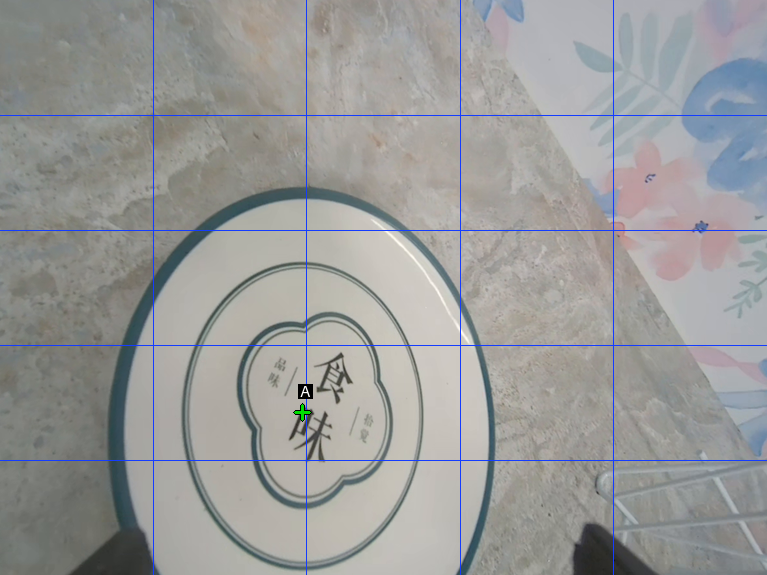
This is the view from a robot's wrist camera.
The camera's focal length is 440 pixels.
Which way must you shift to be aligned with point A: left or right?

left

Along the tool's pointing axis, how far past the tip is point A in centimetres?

about 8.6 centimetres

